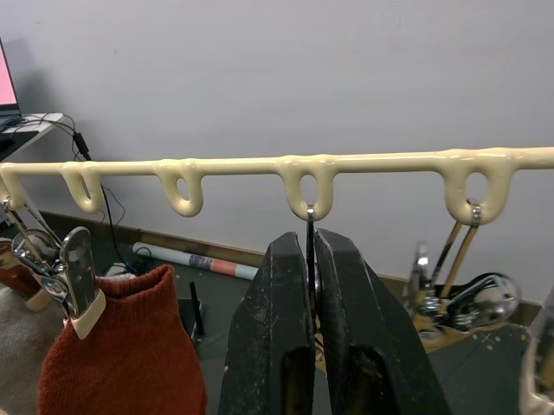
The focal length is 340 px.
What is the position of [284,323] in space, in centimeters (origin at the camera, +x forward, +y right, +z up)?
(6.3, 0.1, -2.2)

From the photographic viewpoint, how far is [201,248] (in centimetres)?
119.3

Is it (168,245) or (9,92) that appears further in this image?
(168,245)

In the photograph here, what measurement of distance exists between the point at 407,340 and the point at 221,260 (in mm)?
1113

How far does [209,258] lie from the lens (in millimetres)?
1151

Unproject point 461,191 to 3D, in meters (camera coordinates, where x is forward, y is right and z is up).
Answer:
(0.104, 0.057, 0.004)

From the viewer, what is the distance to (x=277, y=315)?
0.214 ft

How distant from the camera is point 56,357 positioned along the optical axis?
0.386 ft

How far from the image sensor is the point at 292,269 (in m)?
0.077

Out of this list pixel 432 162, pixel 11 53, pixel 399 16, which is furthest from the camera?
pixel 11 53

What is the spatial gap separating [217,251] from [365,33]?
80.4cm

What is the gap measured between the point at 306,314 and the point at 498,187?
73 millimetres

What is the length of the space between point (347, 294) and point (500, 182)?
6.2 cm

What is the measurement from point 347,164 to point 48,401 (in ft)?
0.419

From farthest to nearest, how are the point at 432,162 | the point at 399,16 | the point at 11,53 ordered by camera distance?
1. the point at 11,53
2. the point at 399,16
3. the point at 432,162

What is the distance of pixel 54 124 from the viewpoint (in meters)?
0.895

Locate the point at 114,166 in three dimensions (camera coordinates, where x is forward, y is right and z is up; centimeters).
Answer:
(12.0, -5.8, 1.4)

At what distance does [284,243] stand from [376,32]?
0.758 meters

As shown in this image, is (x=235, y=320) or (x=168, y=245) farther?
(x=168, y=245)

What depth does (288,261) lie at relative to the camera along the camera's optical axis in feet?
0.261

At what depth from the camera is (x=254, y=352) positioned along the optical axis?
0.199 feet

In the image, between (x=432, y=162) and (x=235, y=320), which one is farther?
(x=432, y=162)

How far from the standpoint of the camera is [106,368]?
132 mm
